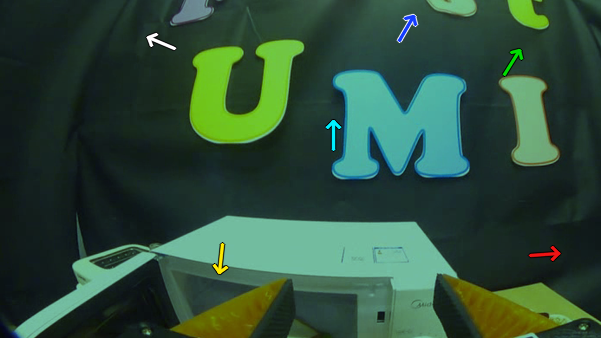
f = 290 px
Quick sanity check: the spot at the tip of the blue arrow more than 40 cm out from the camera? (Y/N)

Y.

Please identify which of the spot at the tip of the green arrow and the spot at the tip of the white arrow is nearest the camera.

spot at the tip of the green arrow

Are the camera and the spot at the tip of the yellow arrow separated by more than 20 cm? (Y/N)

Y.

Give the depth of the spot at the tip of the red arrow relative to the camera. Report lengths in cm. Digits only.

49.4

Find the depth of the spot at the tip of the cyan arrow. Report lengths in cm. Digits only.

65.4

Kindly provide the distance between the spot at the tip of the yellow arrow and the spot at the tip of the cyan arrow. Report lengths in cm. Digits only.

47.3

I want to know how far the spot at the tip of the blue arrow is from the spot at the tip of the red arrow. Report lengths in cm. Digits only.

90.5

